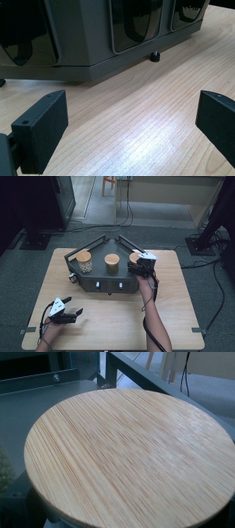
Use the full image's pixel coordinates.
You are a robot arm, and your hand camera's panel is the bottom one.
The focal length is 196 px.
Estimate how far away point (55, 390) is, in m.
0.275
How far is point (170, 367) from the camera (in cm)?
136.5
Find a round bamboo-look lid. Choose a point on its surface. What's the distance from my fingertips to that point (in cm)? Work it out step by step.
Where the fingertips would meet: at (115, 471), depth ≈ 11.2 cm
Round bamboo-look lid: at (132, 457), depth ≈ 5.1 cm
Ahead = object depth − fingertip depth = 5.1 − 11.2 = -6.1 cm
Right of the fingertips ≈ 0.0 cm
Down from the fingertips ≈ -0.7 cm
Total distance = √(ahead² + right² + down²) = √((-6.1)² + 0.0² + (-0.7)²) = 6.1 cm
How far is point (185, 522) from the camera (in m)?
0.040
